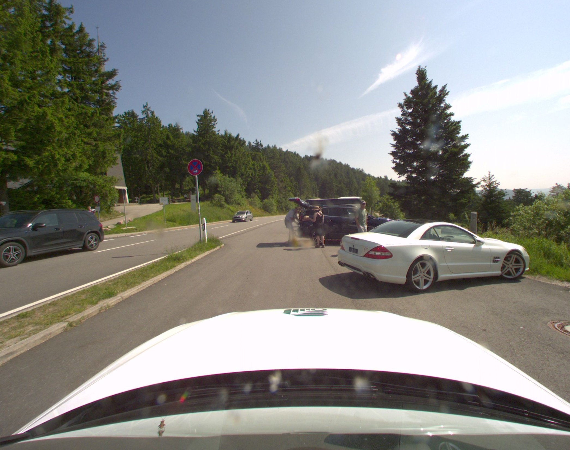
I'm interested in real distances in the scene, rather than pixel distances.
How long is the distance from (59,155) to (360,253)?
23000 millimetres

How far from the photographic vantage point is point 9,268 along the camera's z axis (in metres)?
8.02

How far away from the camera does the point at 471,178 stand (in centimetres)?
1630

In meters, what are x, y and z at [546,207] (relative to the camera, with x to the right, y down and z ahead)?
(18.36, -1.19, 17.38)

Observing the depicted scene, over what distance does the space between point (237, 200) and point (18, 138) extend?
37.5 m

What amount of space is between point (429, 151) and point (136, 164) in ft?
203

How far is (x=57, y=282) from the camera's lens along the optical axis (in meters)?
6.16

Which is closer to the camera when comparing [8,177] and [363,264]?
[363,264]

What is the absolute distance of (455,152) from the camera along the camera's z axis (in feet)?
52.1

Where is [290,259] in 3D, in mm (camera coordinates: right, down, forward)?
(189, 989, 7915)

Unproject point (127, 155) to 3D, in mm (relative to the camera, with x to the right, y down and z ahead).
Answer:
(-36191, -16008, 62992)

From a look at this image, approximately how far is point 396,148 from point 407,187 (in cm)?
340

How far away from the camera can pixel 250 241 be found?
39.7ft

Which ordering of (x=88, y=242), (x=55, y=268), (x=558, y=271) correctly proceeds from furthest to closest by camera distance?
(x=88, y=242) → (x=55, y=268) → (x=558, y=271)

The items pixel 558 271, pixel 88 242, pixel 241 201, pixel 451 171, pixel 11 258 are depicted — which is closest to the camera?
pixel 558 271

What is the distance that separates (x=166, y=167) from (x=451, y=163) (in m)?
62.5

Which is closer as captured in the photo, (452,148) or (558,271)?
(558,271)

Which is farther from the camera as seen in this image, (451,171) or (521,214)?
(521,214)

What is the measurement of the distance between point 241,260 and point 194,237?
8346mm

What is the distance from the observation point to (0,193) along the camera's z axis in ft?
62.5

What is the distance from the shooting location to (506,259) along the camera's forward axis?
5648 millimetres

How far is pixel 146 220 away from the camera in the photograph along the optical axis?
2674 cm

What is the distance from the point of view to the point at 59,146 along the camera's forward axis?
19216 millimetres
